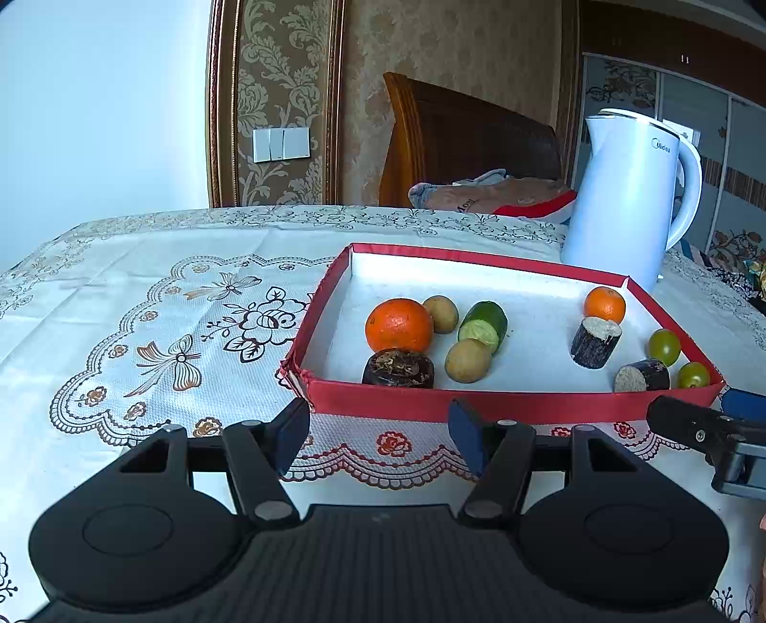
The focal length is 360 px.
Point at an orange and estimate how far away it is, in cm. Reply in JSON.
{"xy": [400, 323], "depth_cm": 22.4}
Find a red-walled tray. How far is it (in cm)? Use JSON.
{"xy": [541, 297], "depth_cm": 33.9}
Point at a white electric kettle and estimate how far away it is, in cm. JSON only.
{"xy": [621, 228], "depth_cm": 35.8}
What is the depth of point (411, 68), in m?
1.12
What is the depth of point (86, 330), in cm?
24.5
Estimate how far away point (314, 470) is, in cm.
16.8
